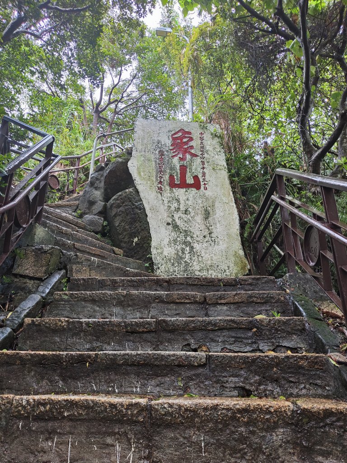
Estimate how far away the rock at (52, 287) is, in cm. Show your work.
Endpoints: (37, 295), (65, 271)
True size ~ 32.5 cm
Size in pixels = sqrt((65 - 37)**2 + (295 - 271)**2) = 37 px
Focal length ~ 300 px
Distance = focal length * true size / size in pixels = 300 * 32.5 / 37 = 263.5 cm
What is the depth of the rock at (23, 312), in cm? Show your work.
Endpoints: (6, 327), (41, 296)
True size ~ 34.6 cm
Size in pixels = sqrt((41 - 6)**2 + (327 - 296)**2) = 47 px
Distance = focal length * true size / size in pixels = 300 * 34.6 / 47 = 220.9 cm
